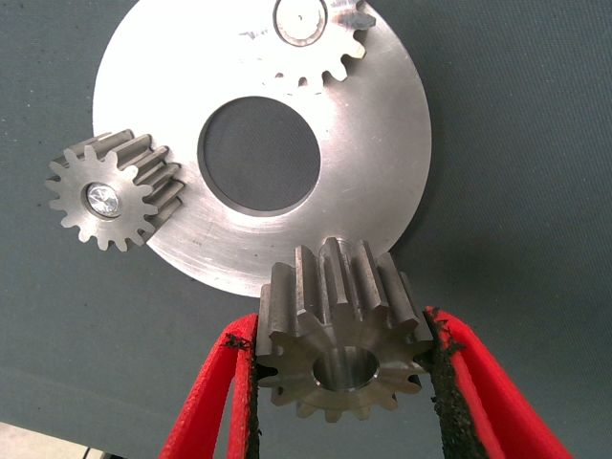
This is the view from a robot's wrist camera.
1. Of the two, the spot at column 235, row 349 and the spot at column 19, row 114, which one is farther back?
the spot at column 19, row 114
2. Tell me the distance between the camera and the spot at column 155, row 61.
~13.3cm
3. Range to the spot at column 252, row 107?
~14.6cm
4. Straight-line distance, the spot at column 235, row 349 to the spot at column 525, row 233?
~14.5cm
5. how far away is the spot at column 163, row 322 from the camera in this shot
~20.0cm
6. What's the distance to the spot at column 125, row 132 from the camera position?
~14.1cm
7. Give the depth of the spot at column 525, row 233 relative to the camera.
~16.6cm
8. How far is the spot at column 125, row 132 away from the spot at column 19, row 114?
~5.5cm
